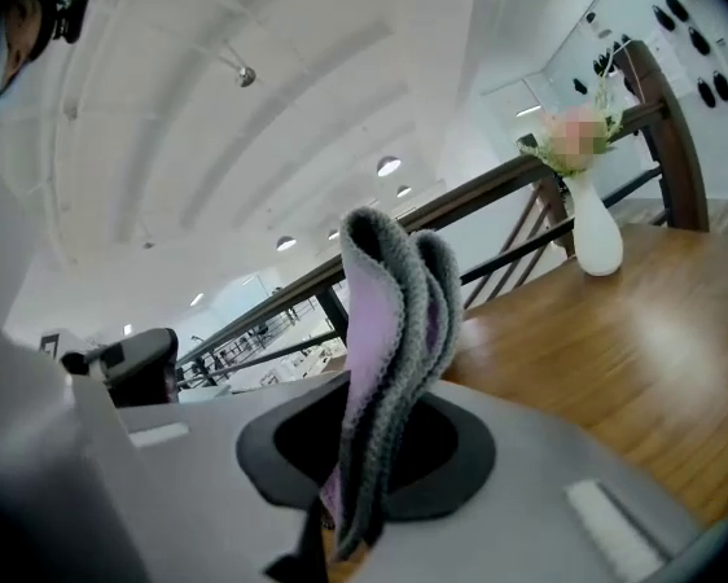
**Give the pixel coordinates of the cloth.**
x=394, y=337

**Compute the depth of the surface at x=271, y=108 in camera coordinates. A rough figure will do. Tell me briefly.**
Roughly 2.6 m.

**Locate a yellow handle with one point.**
I can't find the yellow handle in this picture.

